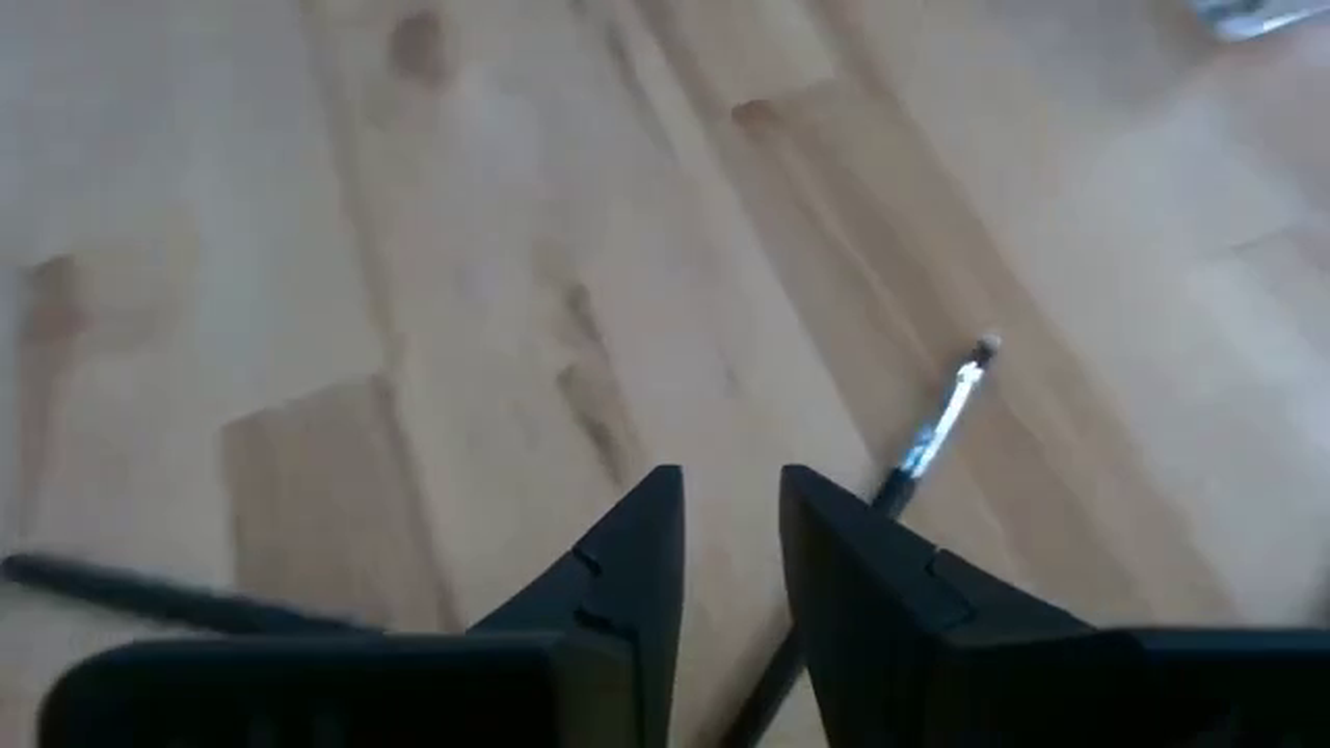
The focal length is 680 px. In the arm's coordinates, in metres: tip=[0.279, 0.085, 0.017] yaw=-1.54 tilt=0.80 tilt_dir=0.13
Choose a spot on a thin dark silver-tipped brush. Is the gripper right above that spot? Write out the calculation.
Thin dark silver-tipped brush: pixel (929, 441)
Where the gripper would land: (746, 534)
Offset right in the image ≈ 0.041 m
Offset up in the image ≈ 0.020 m
Image right, in the arm's axes = (cos(yaw), sin(yaw)) = (cos(-1.54), sin(-1.54)) = (0.031, -1.000)
Image up, in the arm's axes = (-sin(yaw), cos(yaw)) = (1.000, 0.031)
Move = offset right * image right + offset up * image up = 0.041 * (0.031, -1.000) + 0.020 * (1.000, 0.031) = (0.021, -0.040) m
New position = tip + move = (0.279, 0.085) + (0.021, -0.040) = (0.300, 0.045) m
Length of the move = sqrt(0.021^2 + (-0.040)^2) = 0.045 m
Lined up (within 0.02 m)? 0.045 >= 0.02, so no
